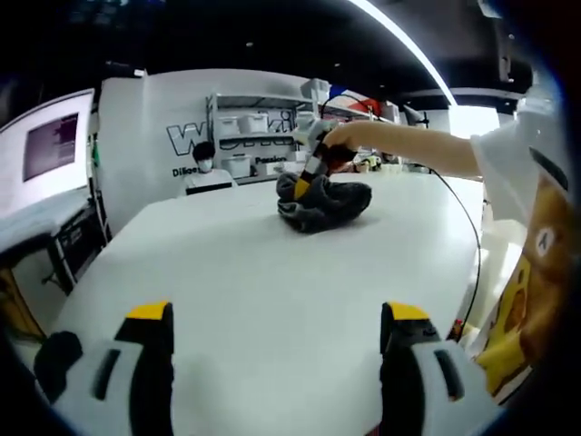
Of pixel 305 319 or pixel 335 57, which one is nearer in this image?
pixel 305 319

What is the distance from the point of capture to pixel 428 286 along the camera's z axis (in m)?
0.164

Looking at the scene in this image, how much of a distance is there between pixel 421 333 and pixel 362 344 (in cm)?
7.6

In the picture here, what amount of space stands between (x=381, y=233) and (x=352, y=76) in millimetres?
4502

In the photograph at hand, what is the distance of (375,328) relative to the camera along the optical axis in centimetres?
13.1

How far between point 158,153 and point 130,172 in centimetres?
46.4

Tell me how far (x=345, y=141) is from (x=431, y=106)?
259.01 inches

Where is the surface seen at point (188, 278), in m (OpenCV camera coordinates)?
(-0.133, 0.082, 0.228)

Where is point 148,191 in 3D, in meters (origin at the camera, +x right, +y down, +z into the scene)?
(-1.794, -0.349, 2.013)

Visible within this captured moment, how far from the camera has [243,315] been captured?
0.165 m

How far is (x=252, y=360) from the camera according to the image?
0.375 feet

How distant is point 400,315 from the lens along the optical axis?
0.079 m

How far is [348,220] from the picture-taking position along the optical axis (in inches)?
15.52

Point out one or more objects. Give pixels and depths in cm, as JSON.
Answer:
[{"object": "white desk", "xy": [245, 272], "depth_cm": 24.2}, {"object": "grey towel", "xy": [320, 200], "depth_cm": 39.3}]

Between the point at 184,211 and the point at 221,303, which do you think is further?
the point at 184,211

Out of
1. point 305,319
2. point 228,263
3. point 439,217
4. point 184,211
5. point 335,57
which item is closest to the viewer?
point 305,319

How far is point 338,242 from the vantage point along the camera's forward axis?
30.9 cm

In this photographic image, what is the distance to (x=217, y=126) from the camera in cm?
220.0
